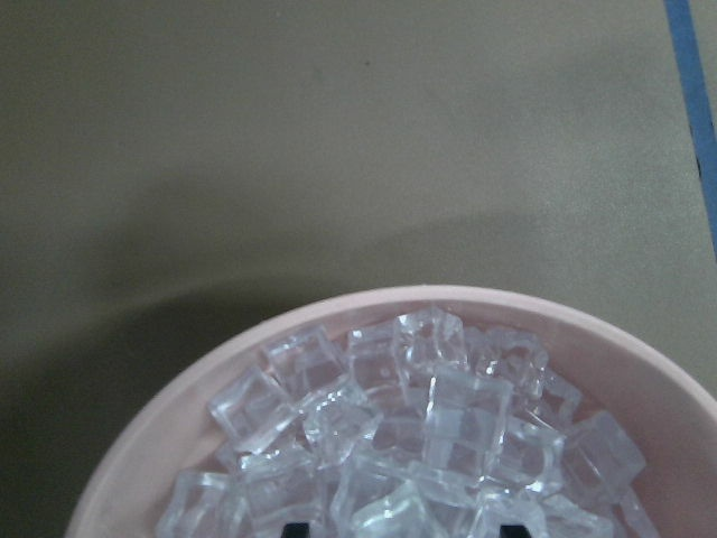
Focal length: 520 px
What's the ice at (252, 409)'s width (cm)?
Around 2.6 cm, I'd say.
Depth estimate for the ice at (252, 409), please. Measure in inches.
Maybe 7.1 in.
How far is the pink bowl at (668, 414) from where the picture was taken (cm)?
The depth is 15.0 cm.
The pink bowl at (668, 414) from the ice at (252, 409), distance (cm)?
The distance is about 13.0 cm.
